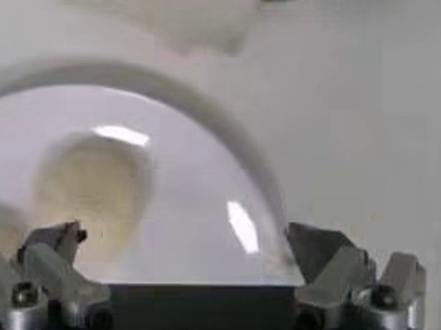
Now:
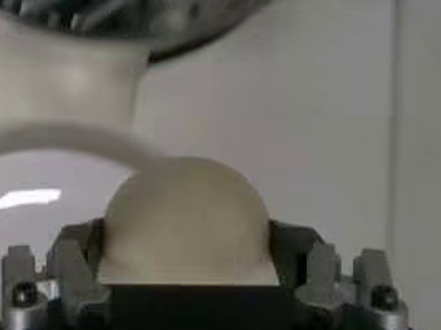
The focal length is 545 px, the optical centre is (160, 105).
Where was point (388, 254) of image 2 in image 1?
out of view
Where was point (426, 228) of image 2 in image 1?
out of view
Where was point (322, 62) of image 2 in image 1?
[414, 53]
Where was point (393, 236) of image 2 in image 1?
out of view
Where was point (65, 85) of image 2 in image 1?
out of view
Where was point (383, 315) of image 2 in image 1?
on the gripper
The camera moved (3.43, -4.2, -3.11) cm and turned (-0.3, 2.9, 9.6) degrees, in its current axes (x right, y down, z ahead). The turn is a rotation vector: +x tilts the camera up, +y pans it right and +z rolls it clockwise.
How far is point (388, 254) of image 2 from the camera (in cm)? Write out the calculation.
Match in image 1: out of view, so can't triangulate
Estimated depth ≈ 51.8 cm
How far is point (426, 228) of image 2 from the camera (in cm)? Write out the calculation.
Match in image 1: out of view, so can't triangulate
Estimated depth ≈ 48.1 cm
